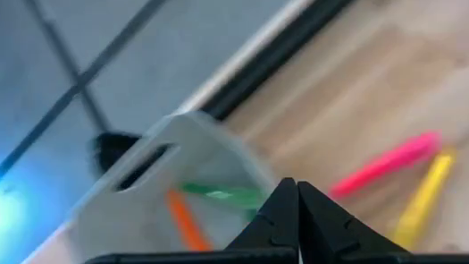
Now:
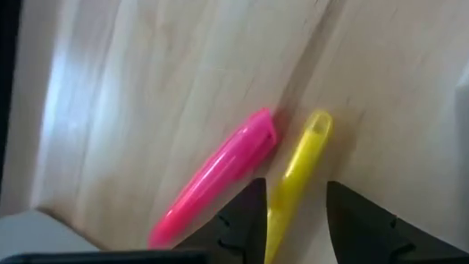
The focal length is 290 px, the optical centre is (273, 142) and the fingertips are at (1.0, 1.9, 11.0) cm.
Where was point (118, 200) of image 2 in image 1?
[310, 160]
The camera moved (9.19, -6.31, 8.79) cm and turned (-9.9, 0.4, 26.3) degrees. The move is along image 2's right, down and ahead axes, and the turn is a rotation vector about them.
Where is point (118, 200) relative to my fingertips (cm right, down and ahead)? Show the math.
Match in image 1: (310, 160)
Lens distortion: small
Corrected for the turn = (310, 160) rotated by (9.9, -0.4, -26.3) degrees = (301, 93)
Shift in x = 301 - 118 = 183 px
Pixels from centre = 301 - 273 = 28 px
Depth = (focal length * move right - pixels from centre * move ahead) / shift = (290 * 9.19 - 28 * 8.79) / 183 = (2665.1 - 246.12) / 183 = 2418.98 / 183 = 13.2 cm
Right of the camera = (x - centre x) * depth / focal length = (118 - 273) * 13.2 / 290 = -7.1 cm
Down from the camera = (y - centre y) * depth / focal length = (200 - 142) * 13.2 / 290 = 2.6 cm
From the fingertips = (right, down, depth) - fingertips = (-7.1, 2.6, 13.2) - (1.0, 1.9, 11.0) = (-8.1, 0.7, 2.2) cm
Between the fingers? no
